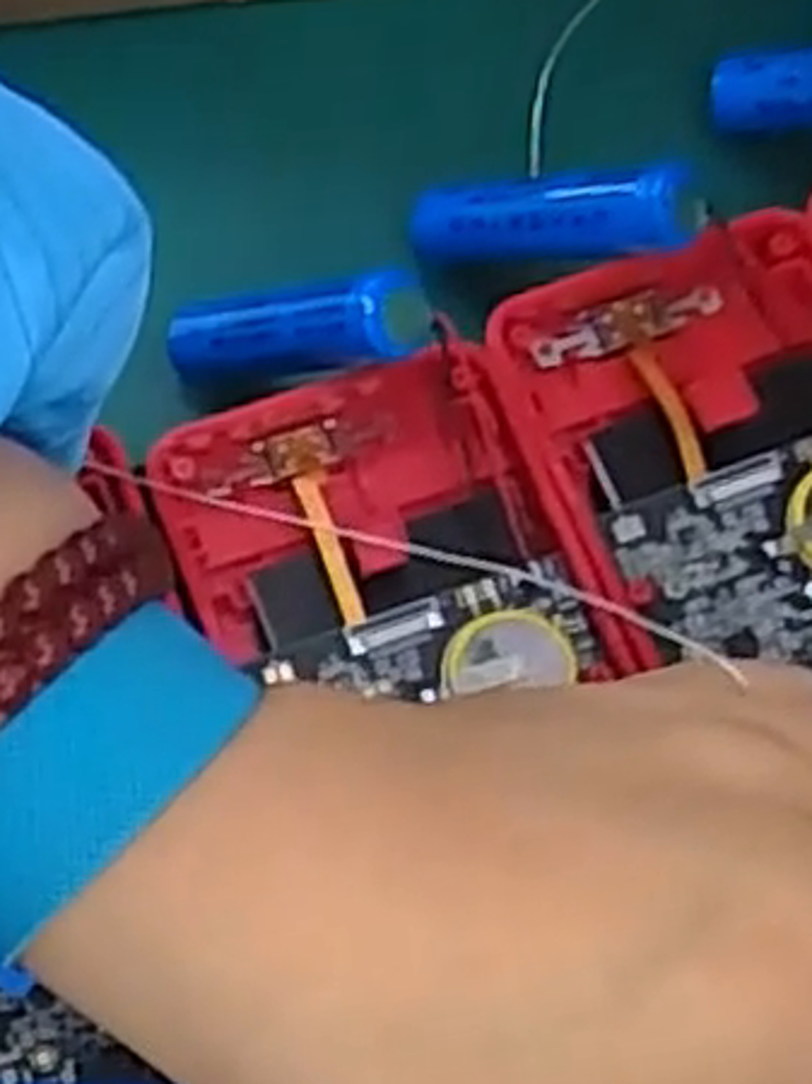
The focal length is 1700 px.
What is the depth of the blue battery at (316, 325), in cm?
28.5
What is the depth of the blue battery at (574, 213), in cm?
29.2
